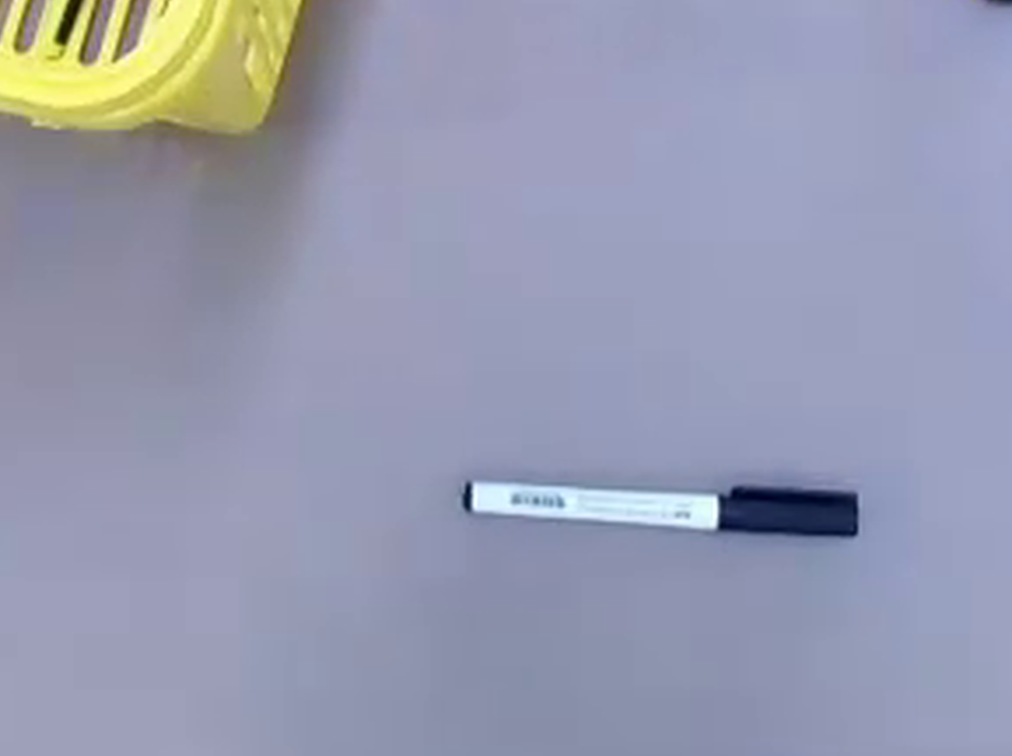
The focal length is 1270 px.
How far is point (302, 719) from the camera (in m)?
0.454
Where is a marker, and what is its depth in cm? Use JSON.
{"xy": [800, 512], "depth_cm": 41.2}
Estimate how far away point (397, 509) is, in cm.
44.3
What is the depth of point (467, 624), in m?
0.443
